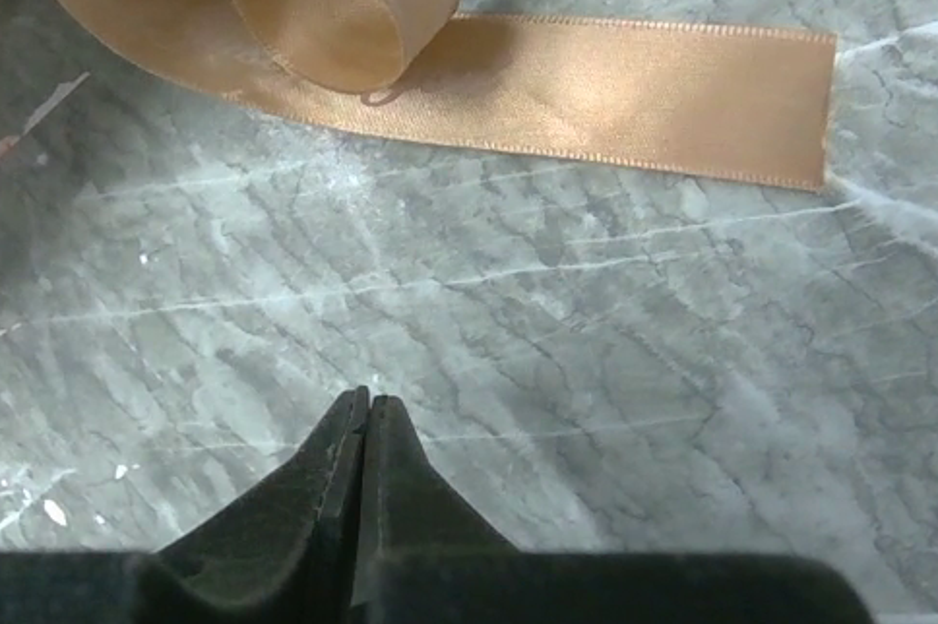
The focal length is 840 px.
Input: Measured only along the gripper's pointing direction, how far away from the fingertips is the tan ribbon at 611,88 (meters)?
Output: 0.049
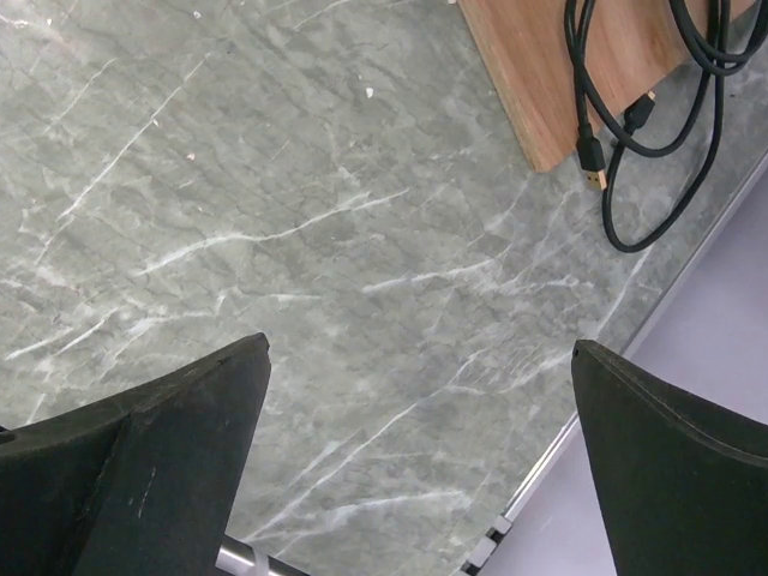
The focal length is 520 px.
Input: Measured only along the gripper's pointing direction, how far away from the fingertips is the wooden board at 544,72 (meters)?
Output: 0.191
